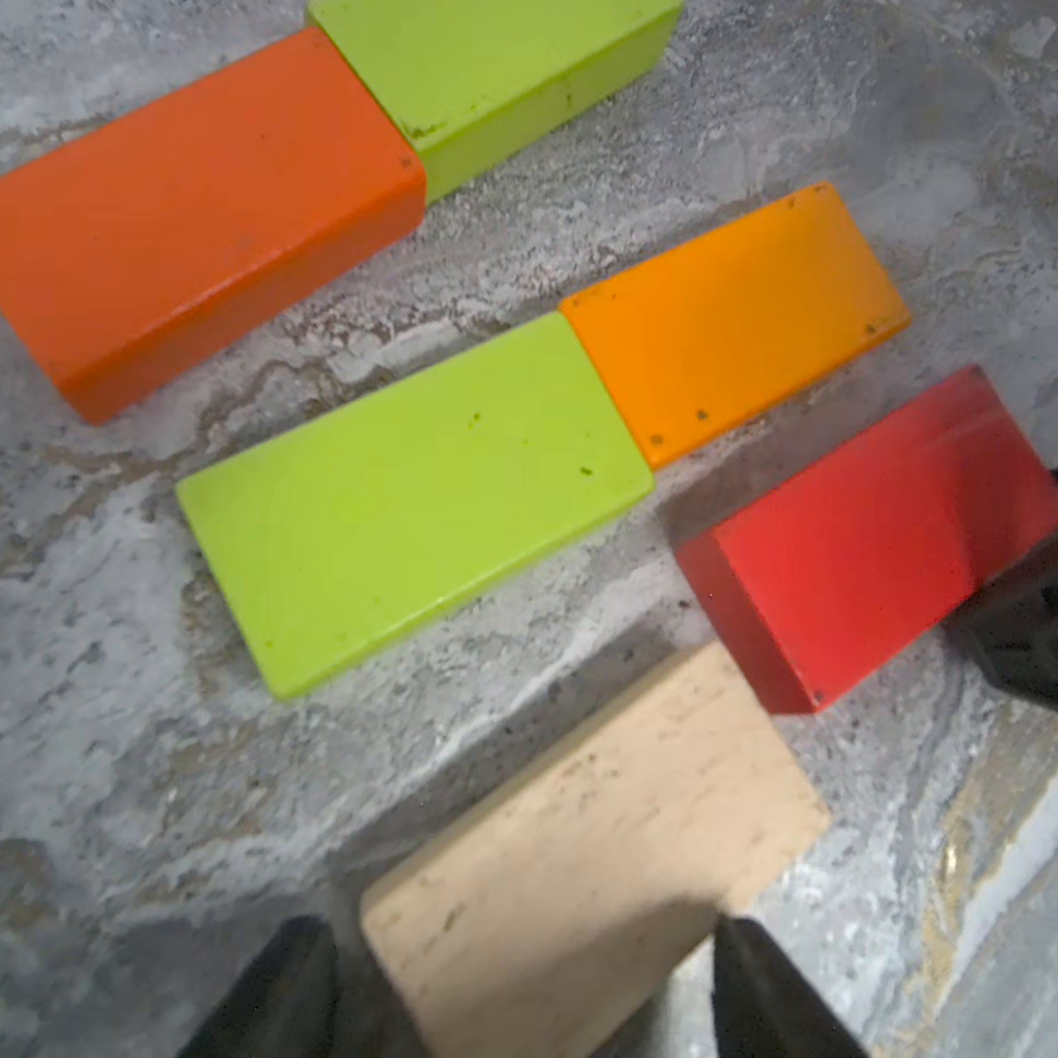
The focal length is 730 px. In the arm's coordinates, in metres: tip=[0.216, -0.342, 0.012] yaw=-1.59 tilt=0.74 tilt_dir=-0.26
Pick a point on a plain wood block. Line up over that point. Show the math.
Plain wood block: pixel (582, 871)
Spot straight below the gripper: (527, 962)
Offset right in the picture ≈ 0.005 m
Offset up in the picture ≈ 0.012 m
Picture right, in the arm's axes = (cos(yaw), sin(yaw)) = (cos(-1.59), sin(-1.59)) = (-0.019, -1.000)
Picture up, in the arm's axes = (-sin(yaw), cos(yaw)) = (1.000, -0.019)
Move = offset right · picture right + offset up · picture up = 0.005 · (-0.019, -1.000) + 0.012 · (1.000, -0.019) = (0.012, -0.005) m
Target = tip + move = (0.216, -0.342) + (0.012, -0.005) = (0.228, -0.347) m
Length of the move = √(0.012² + (-0.005)²) = 0.013 m
Lined up before the move (within 0.02 m)? 0.013 < 0.02, so yes
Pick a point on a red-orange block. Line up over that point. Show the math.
Red-orange block: pixel (173, 226)
Spot straight below the gripper: (527, 962)
Offset right in the picture ≈ -0.050 m
Offset up in the picture ≈ 0.088 m
Picture right, in the arm's axes = (cos(yaw), sin(yaw)) = (cos(-1.59), sin(-1.59)) = (-0.019, -1.000)
Picture up, in the arm's axes = (-sin(yaw), cos(yaw)) = (1.000, -0.019)
Move = offset right · picture right + offset up · picture up = -0.050 · (-0.019, -1.000) + 0.088 · (1.000, -0.019) = (0.089, 0.048) m
Target = tip + move = (0.216, -0.342) + (0.089, 0.048) = (0.305, -0.294) m
Length of the move = √(0.089² + 0.048²) = 0.101 m
Lined up before the move (within 0.02 m)? 0.101 ≥ 0.02, so no
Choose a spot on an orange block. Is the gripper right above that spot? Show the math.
Orange block: pixel (737, 320)
Spot straight below the gripper: (527, 962)
Offset right in the picture ≈ 0.031 m
Offset up in the picture ≈ 0.086 m
Picture right, in the arm's axes = (cos(yaw), sin(yaw)) = (cos(-1.59), sin(-1.59)) = (-0.019, -1.000)
Picture up, in the arm's axes = (-sin(yaw), cos(yaw)) = (1.000, -0.019)
Move = offset right · picture right + offset up · picture up = 0.031 · (-0.019, -1.000) + 0.086 · (1.000, -0.019) = (0.085, -0.033) m
Target = tip + move = (0.216, -0.342) + (0.085, -0.033) = (0.301, -0.375) m
Length of the move = √(0.085² + (-0.033)²) = 0.091 m
Lined up (within 0.02 m)? 0.091 ≥ 0.02, so no
